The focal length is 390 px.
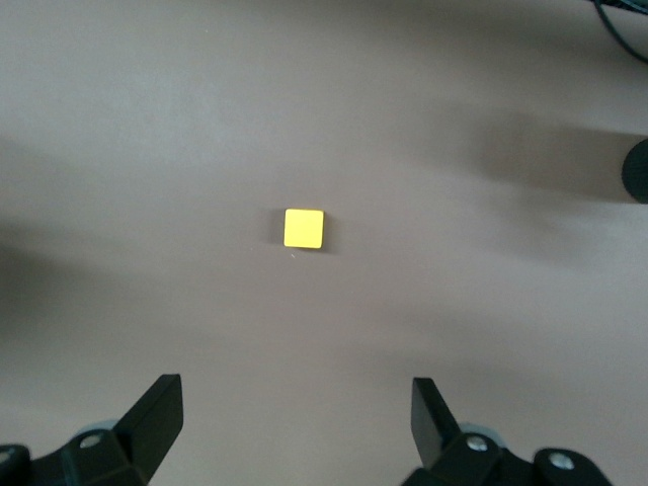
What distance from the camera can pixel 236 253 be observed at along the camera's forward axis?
22.37 inches

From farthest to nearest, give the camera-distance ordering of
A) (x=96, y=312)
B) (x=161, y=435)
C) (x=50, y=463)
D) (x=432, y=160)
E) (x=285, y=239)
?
(x=96, y=312)
(x=432, y=160)
(x=285, y=239)
(x=161, y=435)
(x=50, y=463)

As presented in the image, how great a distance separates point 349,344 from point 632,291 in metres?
0.418

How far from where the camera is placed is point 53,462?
0.104 m

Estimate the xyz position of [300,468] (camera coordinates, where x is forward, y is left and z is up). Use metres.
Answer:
(0.608, 0.041, -0.350)

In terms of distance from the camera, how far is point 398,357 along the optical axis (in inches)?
22.95

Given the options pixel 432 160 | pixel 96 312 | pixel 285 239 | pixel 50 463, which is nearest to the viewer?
pixel 50 463

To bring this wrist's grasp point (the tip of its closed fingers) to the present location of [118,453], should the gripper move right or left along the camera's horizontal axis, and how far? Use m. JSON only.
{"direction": "left", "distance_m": 0.046}

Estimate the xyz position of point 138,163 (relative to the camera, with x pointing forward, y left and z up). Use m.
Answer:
(0.555, 0.268, 0.116)

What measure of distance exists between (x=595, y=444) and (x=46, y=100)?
3.136 feet

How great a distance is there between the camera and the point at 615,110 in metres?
0.534

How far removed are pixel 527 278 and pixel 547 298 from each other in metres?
0.042

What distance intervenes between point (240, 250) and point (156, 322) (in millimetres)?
170

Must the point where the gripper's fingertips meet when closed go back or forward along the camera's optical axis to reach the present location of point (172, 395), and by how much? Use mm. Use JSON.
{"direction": "back", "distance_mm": 22}

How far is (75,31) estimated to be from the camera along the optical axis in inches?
21.05

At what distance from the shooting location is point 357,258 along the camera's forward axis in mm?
566

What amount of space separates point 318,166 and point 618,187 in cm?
42.3

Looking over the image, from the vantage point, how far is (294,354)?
1.920ft

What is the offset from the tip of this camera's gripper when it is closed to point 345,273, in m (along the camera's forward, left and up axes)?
(0.405, -0.038, 0.017)

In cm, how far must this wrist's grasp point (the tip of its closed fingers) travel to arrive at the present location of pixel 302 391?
45.9

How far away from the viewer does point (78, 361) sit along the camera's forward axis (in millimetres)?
594

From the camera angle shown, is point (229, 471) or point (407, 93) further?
point (229, 471)

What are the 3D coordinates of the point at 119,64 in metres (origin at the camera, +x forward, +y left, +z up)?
(0.539, 0.287, 0.250)

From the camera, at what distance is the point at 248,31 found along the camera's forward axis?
1.740 ft

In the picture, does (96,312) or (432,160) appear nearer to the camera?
(432,160)

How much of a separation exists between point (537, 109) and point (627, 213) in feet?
0.646

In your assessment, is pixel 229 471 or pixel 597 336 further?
pixel 229 471
